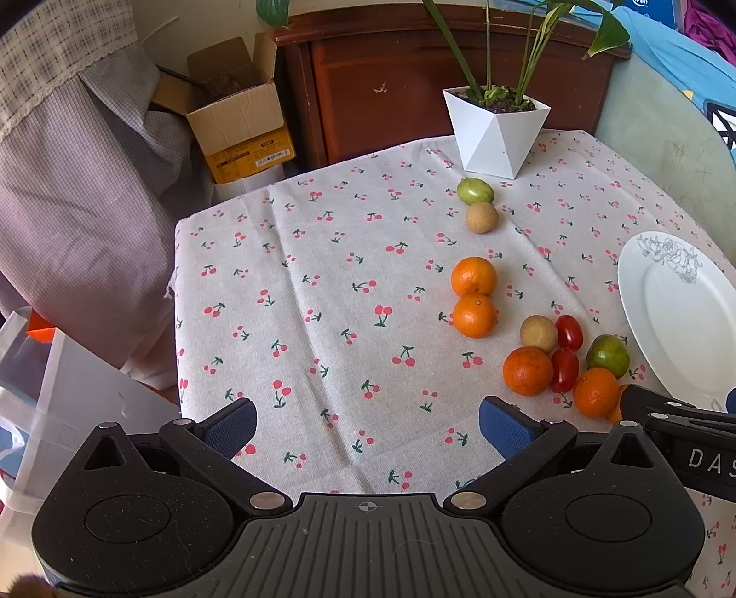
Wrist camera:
(1) Is the spot at 291,201 located more distant from the camera compared to the spot at 434,388?
A) Yes
B) No
Solution: A
(2) Which of the two, the spot at 281,397 or the spot at 399,294, is further from the camera?
A) the spot at 281,397
B) the spot at 399,294
Solution: B
(3) Range to the spot at 483,139?
A) 0.419 m
B) 0.289 m
Solution: B
(4) Which is nearest the camera out of the spot at 106,416 and the spot at 613,381?
A) the spot at 106,416
B) the spot at 613,381
Solution: B
(5) What's the length of the vector from the spot at 281,397 to the spot at 399,294?
A) 0.049 m
B) 0.109 m
C) 0.073 m
Solution: B
